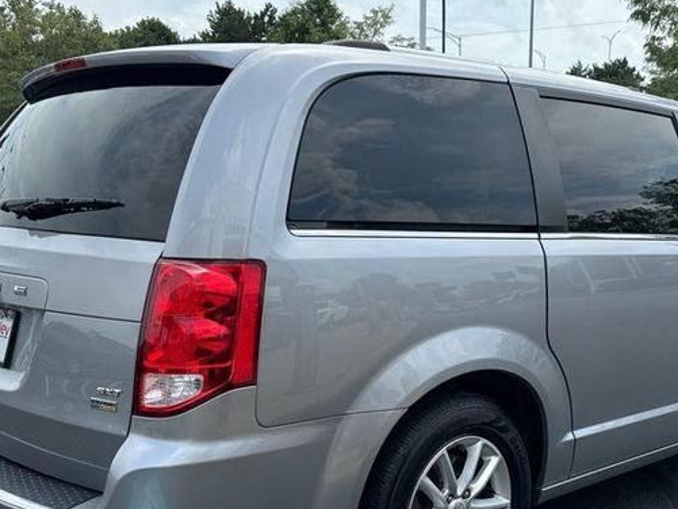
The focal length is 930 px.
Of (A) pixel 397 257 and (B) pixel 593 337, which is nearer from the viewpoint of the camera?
(A) pixel 397 257

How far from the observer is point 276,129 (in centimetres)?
263

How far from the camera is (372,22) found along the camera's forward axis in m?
43.9

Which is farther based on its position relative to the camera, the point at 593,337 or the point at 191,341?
the point at 593,337

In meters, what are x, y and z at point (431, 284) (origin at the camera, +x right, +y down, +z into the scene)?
(0.28, 0.09, 2.80)

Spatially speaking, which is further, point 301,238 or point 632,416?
point 632,416

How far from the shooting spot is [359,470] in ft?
8.71

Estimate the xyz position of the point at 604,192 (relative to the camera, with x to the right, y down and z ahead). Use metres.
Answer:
(1.02, -0.24, 3.51)

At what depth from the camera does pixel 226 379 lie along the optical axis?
2417mm

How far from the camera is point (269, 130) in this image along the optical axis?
2620 mm

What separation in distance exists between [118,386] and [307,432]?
0.51 meters

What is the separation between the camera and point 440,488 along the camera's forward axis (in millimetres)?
2960

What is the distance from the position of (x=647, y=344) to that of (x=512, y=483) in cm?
86

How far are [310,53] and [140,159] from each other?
1.96ft

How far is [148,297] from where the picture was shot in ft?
8.08

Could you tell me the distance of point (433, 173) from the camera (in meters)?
2.97

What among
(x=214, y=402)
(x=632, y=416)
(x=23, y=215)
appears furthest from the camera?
(x=632, y=416)

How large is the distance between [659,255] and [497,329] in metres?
1.03

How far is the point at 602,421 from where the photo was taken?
344 centimetres

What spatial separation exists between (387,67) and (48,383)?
4.58 ft

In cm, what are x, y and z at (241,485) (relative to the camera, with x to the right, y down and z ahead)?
(-25, 61, 245)

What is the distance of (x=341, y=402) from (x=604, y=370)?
1.26 meters

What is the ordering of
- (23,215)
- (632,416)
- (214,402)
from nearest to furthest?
(214,402), (23,215), (632,416)
